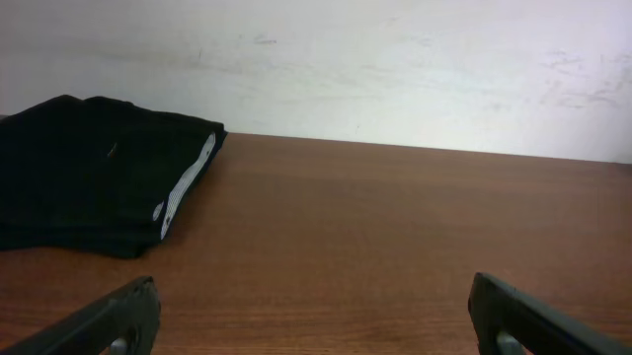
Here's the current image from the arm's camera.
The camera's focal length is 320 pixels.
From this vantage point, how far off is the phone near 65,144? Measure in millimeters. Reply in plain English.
I can't spot any phone.

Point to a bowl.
I can't tell, because I don't see any bowl.

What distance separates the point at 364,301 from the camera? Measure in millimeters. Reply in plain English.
Estimated at 310 millimeters.

